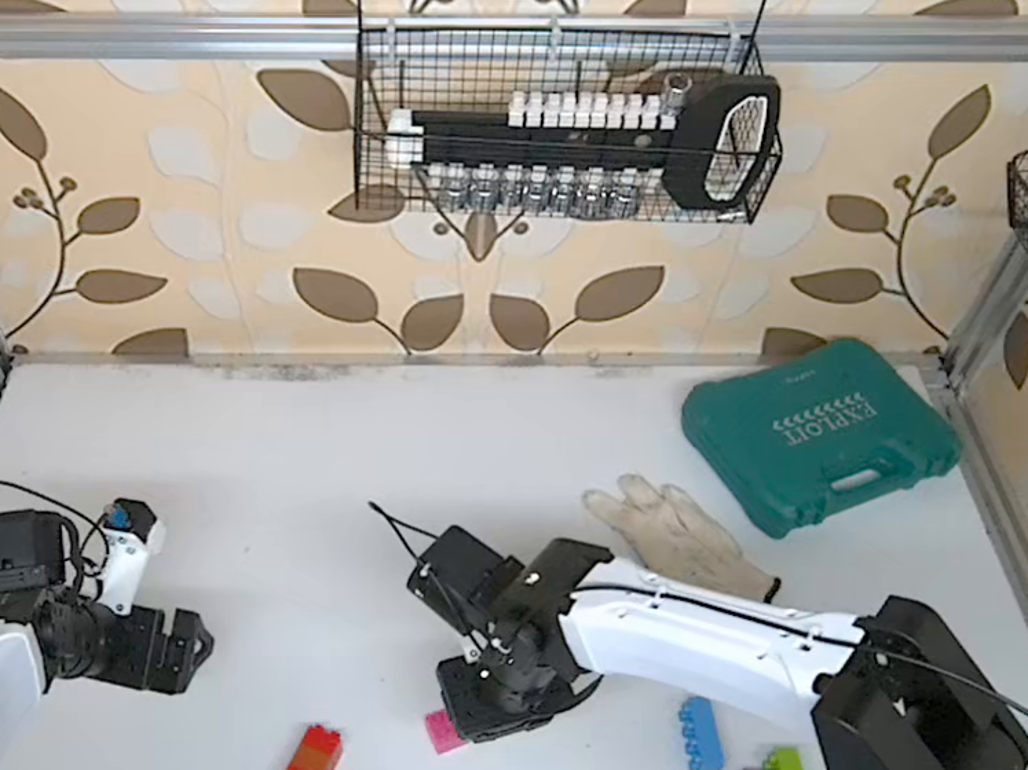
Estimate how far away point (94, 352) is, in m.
1.272
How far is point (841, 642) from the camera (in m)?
0.528
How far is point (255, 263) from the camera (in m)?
1.156
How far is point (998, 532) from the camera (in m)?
1.089
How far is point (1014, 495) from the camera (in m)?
1.163
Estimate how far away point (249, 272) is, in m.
1.166
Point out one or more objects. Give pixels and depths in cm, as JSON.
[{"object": "green plastic tool case", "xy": [797, 433], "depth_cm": 109.0}]
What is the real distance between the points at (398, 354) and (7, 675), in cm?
74.3
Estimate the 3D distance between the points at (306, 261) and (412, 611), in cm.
53.7
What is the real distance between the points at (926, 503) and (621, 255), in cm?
42.4
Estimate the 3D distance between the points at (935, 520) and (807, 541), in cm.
14.6
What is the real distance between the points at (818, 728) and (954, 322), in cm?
90.5
